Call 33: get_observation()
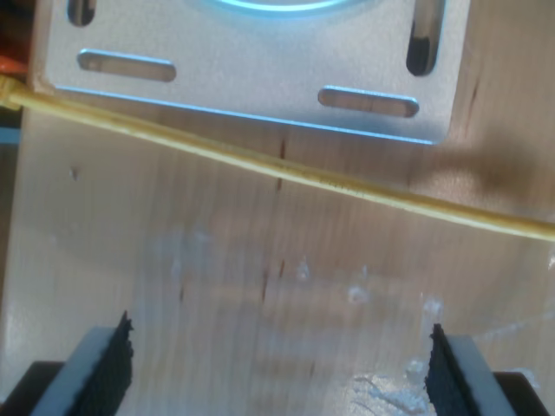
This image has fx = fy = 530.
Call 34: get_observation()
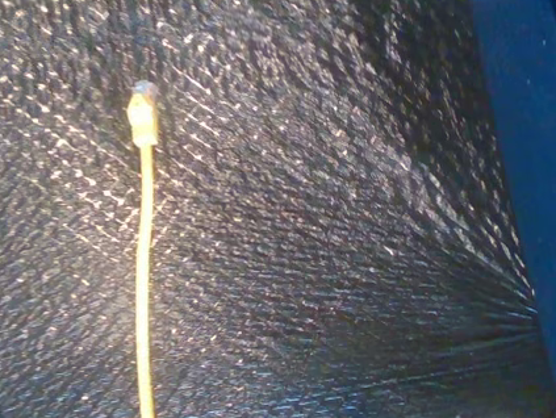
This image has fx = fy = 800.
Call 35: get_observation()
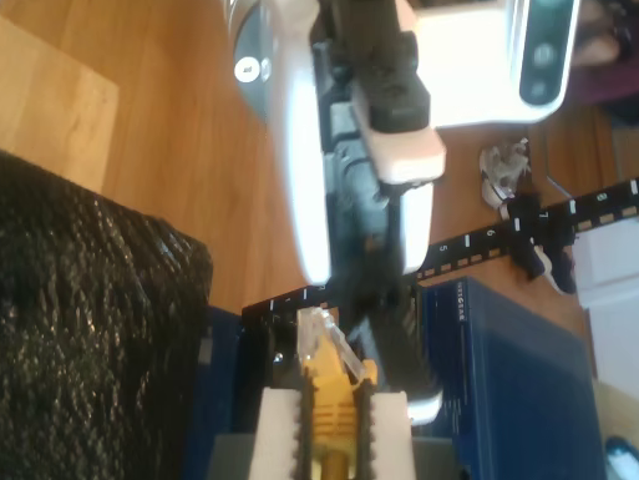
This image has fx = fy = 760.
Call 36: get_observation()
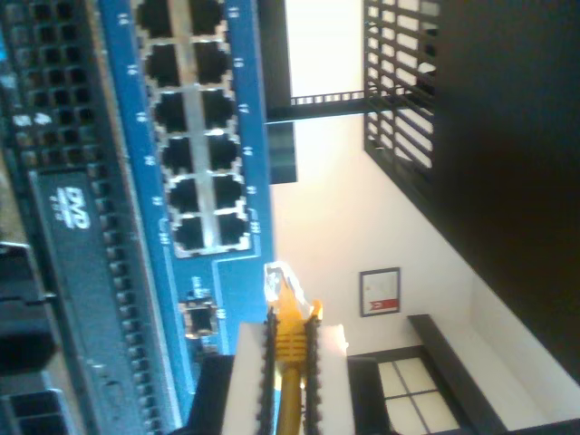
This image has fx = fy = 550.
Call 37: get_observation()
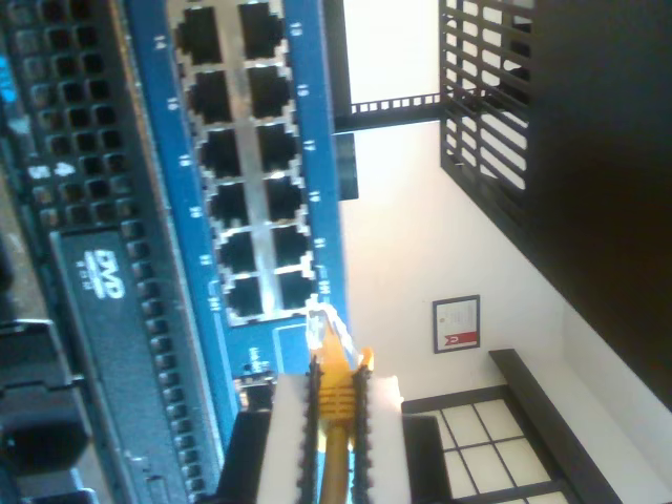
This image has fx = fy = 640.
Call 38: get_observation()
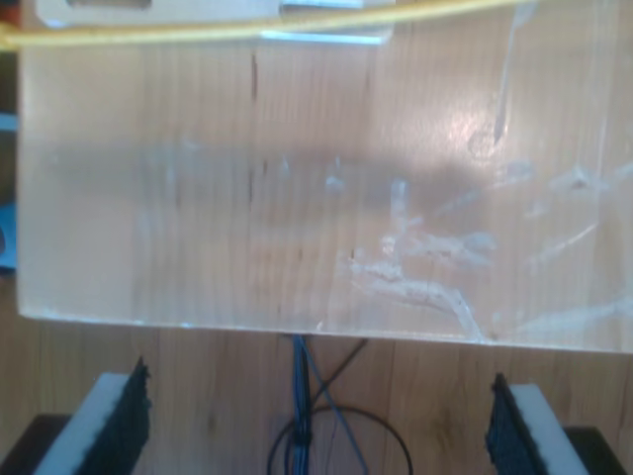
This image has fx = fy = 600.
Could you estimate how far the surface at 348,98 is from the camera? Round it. 0.22 m
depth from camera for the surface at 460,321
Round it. 0.23 m
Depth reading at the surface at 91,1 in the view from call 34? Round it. 0.44 m
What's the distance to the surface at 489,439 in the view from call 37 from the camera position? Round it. 4.17 m
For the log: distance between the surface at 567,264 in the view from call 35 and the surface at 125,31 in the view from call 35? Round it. 2.08 m
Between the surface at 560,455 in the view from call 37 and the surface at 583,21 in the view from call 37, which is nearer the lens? the surface at 583,21 in the view from call 37
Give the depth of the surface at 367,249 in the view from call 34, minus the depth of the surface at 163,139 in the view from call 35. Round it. -1.45 m
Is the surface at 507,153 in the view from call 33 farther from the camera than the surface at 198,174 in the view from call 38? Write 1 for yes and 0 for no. 0
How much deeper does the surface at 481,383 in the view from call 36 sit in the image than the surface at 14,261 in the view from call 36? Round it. 3.90 m
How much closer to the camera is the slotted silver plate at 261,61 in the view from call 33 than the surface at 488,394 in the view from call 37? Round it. 4.50 m
